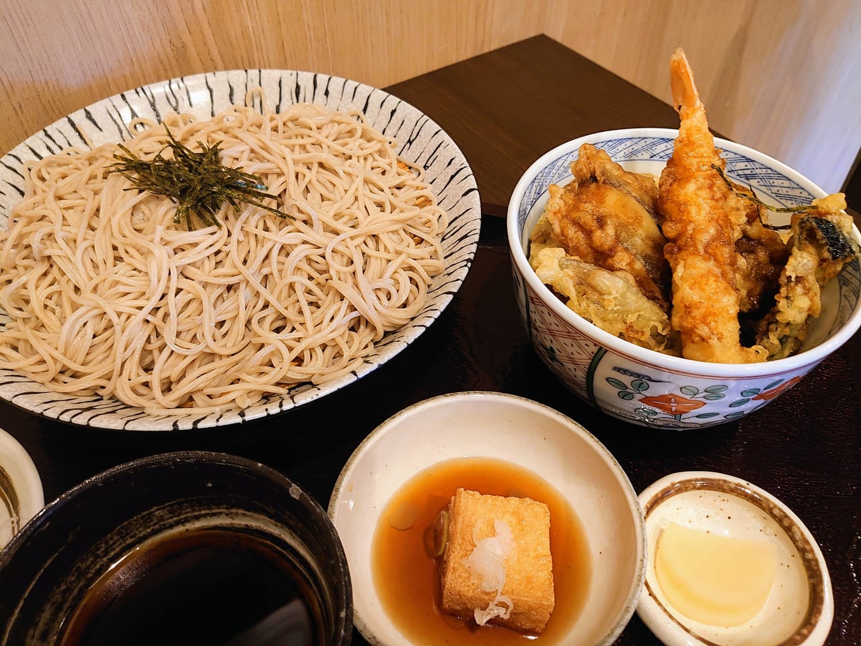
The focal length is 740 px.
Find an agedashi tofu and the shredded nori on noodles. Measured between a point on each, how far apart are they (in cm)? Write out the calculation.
Agedashi tofu: pixel (498, 560), depth ≈ 25.7 cm
Shredded nori on noodles: pixel (193, 181), depth ≈ 34.7 cm
Offset across the image ≈ 20.0 cm
Depth offset = 34.7 - 25.7 = 9.0 cm
Total distance = sqrt(offset across the image^2 + depth offset^2) = sqrt(20.0^2 + 9.0^2) = 21.9 cm
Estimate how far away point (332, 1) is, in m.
0.465
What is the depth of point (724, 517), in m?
0.277
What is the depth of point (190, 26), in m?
0.436
